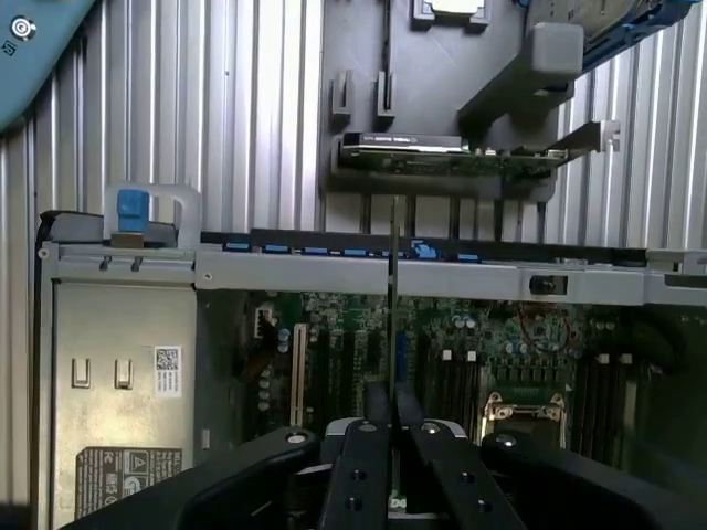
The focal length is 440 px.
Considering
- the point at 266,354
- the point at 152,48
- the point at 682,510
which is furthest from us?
the point at 152,48

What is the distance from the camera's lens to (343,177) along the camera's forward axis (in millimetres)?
373

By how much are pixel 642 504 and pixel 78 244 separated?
0.234 meters

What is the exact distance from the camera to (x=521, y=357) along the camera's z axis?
0.375 metres

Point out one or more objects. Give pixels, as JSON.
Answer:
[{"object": "ram", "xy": [393, 297]}]

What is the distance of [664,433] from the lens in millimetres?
347

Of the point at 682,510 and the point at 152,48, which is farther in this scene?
the point at 152,48

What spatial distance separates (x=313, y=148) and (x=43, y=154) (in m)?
0.222

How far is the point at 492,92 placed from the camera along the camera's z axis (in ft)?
0.983

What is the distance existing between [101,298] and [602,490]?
0.208 meters

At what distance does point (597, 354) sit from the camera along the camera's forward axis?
378mm

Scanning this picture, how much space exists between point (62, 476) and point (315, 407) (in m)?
0.191

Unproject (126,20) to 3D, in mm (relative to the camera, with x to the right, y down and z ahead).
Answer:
(-187, -207, 356)

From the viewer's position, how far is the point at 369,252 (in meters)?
0.362

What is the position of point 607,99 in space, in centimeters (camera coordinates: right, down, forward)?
(23.0, -15.4, 38.9)

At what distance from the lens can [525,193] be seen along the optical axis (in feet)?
1.265

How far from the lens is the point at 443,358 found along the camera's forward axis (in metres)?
0.354

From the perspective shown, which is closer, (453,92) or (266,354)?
(266,354)
